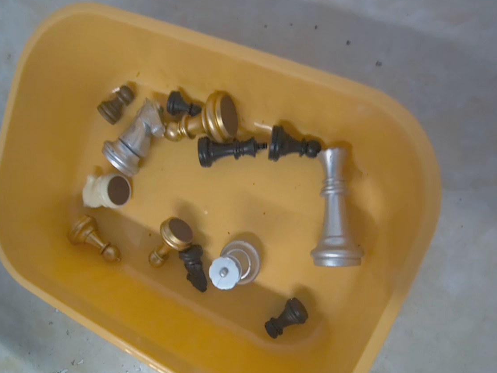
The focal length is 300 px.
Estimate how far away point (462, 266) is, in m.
0.18
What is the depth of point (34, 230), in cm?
21.5
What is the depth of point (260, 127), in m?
0.21
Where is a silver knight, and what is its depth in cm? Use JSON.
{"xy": [133, 138], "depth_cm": 21.1}
